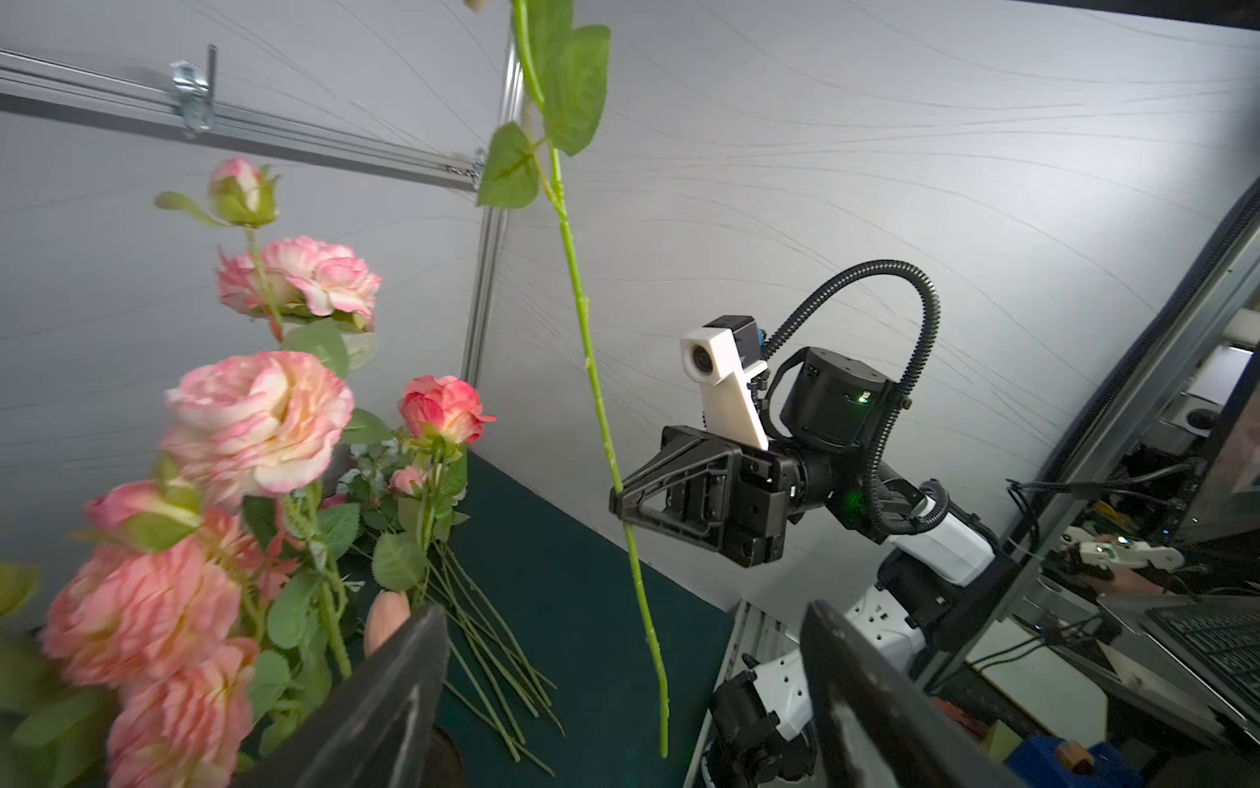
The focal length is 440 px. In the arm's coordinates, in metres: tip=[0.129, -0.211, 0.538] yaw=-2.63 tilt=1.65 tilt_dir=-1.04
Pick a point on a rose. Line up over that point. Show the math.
Rose: at (260, 408)
Where the gripper would land: below the picture
Error right in the picture ≈ -0.157 m
Error up in the picture ≈ 0.118 m
Picture right, in the arm's axes = (cos(yaw), sin(yaw)) = (cos(-2.63), sin(-2.63)) = (-0.872, -0.490)
Picture up, in the arm's axes = (-sin(yaw), cos(yaw)) = (0.490, -0.872)
Move = error right * picture right + error up * picture up = -0.157 * (-0.872, -0.490) + 0.118 * (0.490, -0.872) = (0.195, -0.026) m
Target = tip + move = (0.129, -0.211) + (0.195, -0.026) = (0.324, -0.237) m
Length of the move = sqrt(0.195^2 + (-0.026)^2) = 0.197 m
Lined up already (within 0.02 m)? 0.197 >= 0.02, so no
